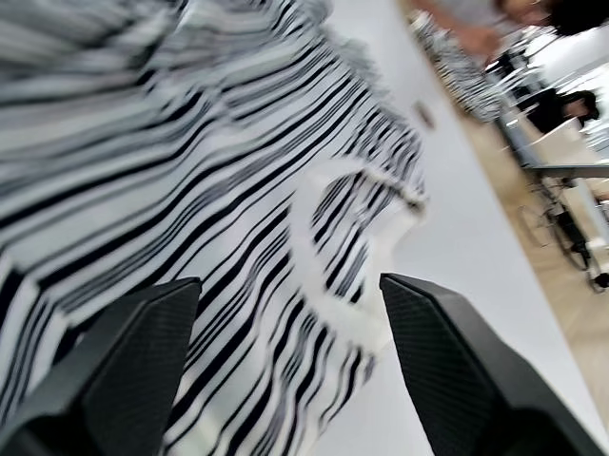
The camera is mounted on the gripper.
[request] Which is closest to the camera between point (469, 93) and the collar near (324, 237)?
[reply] The collar near (324, 237)
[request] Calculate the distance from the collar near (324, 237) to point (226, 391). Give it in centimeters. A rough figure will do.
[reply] Around 11 cm
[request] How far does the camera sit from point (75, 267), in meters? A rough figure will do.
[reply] Around 0.11 m
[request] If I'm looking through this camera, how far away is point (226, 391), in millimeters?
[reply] Around 122 mm
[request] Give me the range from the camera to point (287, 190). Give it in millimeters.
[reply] Around 185 mm
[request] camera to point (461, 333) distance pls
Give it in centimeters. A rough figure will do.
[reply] Around 6 cm
